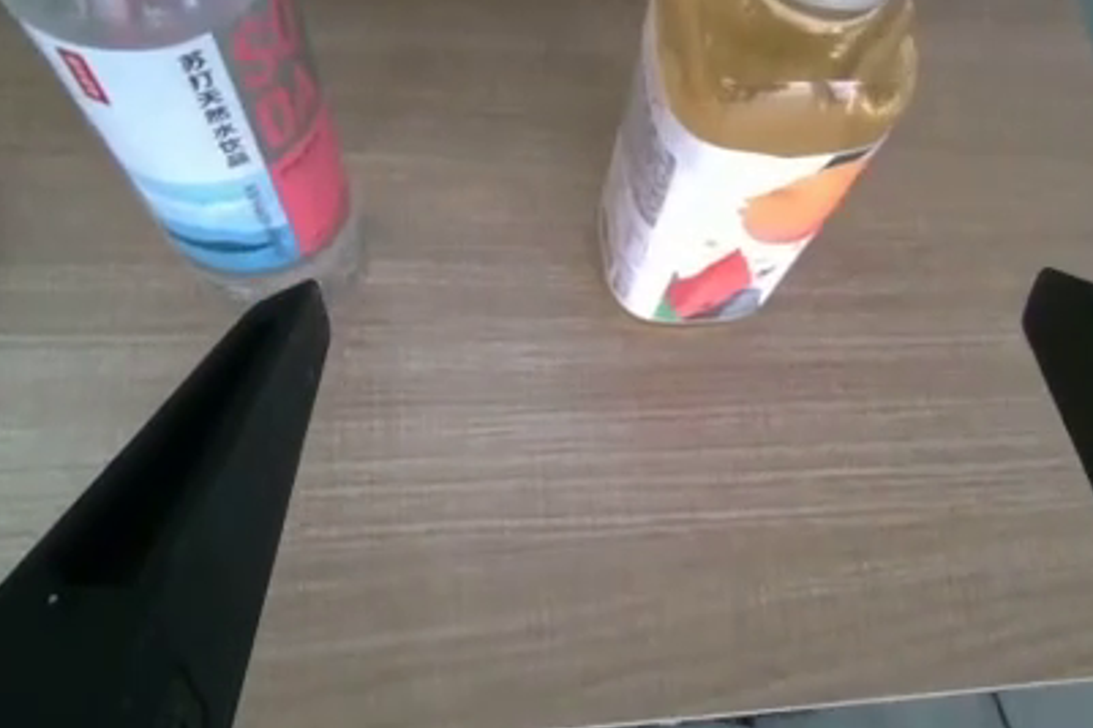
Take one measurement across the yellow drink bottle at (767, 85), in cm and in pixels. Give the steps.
Real size ≈ 6.3 cm
Opposite edges: (641, 55), (898, 116)
Size in pixels = sqrt((898 - 641)^2 + (116 - 55)^2) = 264 px
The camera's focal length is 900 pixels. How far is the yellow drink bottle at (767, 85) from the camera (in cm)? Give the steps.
Distance from the camera = focal length * real size / size in pixels = 900 * 6.3 / 264 = 21.5 cm
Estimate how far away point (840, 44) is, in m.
0.20
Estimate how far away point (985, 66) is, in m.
0.40
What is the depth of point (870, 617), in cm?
30.5
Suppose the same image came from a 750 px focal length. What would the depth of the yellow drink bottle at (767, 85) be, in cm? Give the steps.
Distance from the camera = focal length * real size / size in pixels = 750 * 6.3 / 264 = 17.9 cm
